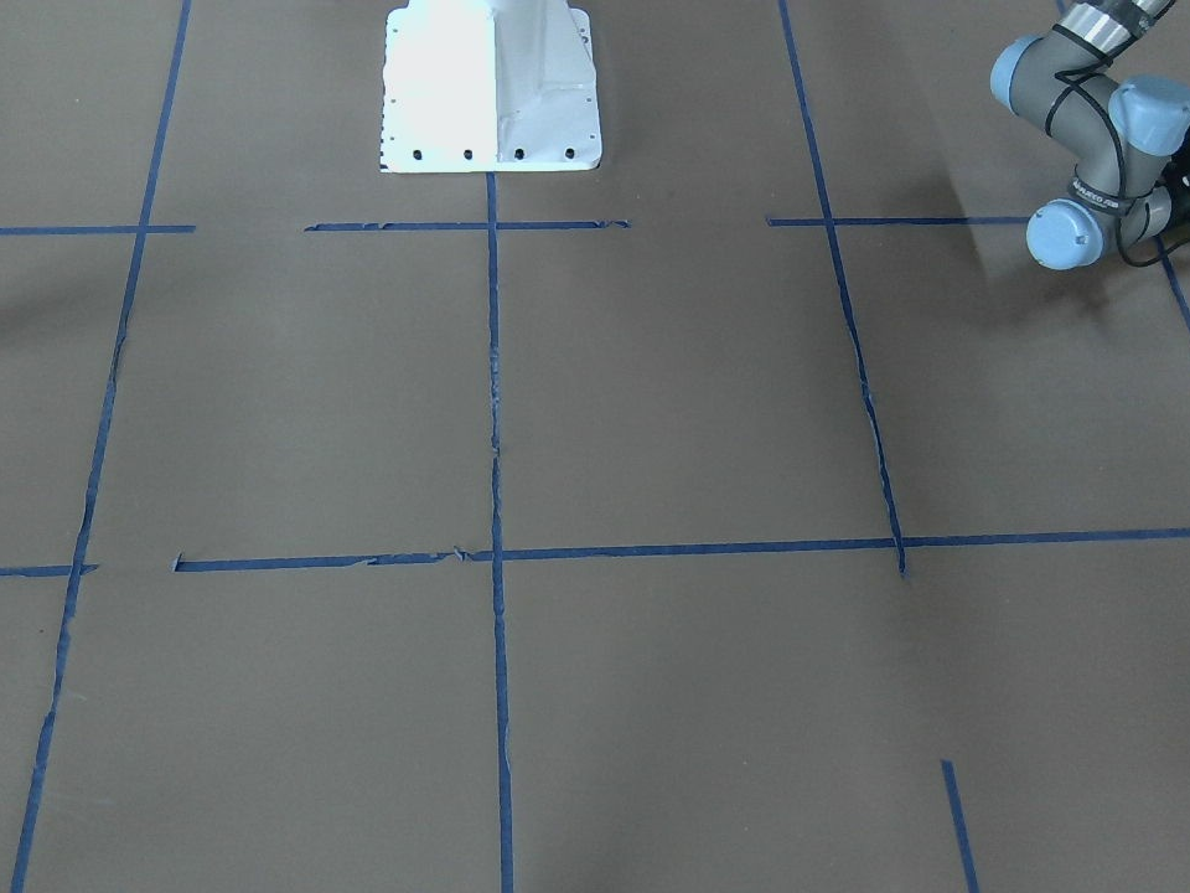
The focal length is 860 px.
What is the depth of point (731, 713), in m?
0.783
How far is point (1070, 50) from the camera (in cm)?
89.8
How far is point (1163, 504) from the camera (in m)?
0.887
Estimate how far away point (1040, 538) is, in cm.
87.2
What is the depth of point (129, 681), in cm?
77.5
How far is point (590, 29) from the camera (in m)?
1.125
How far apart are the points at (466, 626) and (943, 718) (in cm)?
44.7
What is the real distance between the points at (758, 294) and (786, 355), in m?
0.080
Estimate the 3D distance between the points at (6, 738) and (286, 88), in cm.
78.6
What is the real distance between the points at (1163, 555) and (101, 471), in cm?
106.3
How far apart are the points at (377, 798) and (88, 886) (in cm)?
23.9
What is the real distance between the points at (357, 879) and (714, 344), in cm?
62.8
